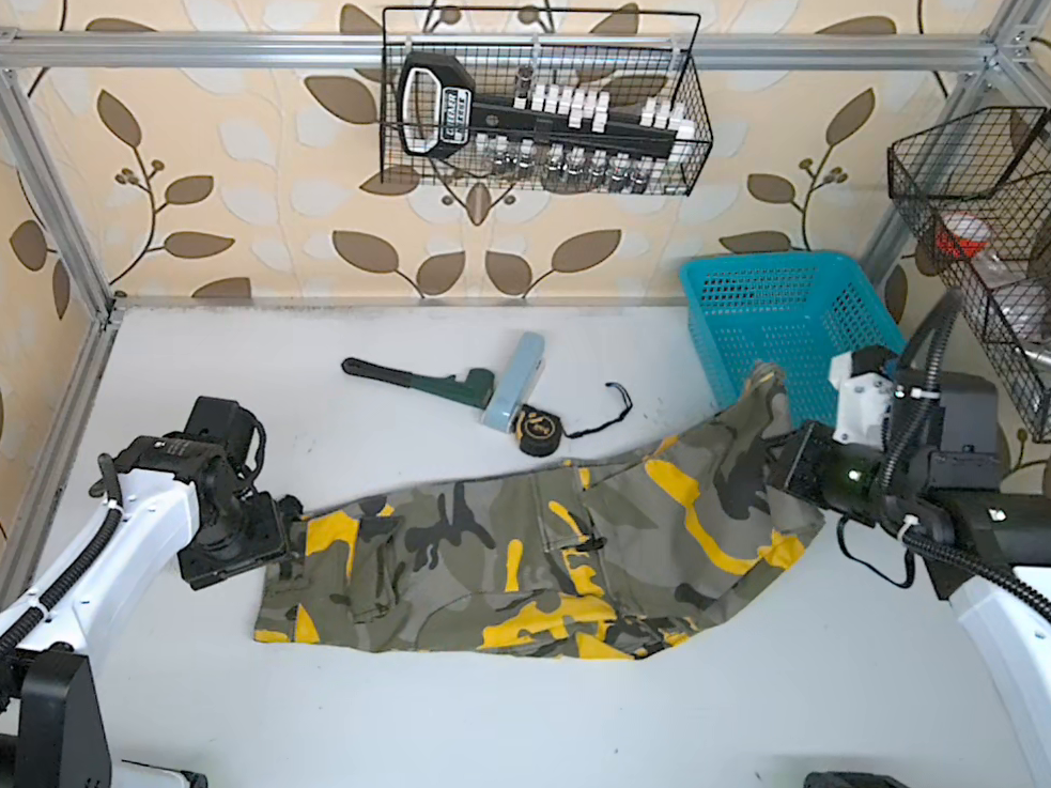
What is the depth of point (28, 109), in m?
1.012
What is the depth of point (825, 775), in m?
0.689
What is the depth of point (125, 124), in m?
1.028
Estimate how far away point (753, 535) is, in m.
0.815
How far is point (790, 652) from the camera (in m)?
0.901
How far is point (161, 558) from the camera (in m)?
0.570
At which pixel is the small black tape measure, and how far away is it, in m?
(537, 432), 1.039 m
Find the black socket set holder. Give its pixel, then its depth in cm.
(439, 112), 86.6 cm
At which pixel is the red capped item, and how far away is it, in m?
(964, 235), 0.821 m
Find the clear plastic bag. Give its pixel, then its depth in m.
(1020, 308), 0.815 m
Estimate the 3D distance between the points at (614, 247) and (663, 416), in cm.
27.6
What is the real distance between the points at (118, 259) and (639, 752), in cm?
98.6
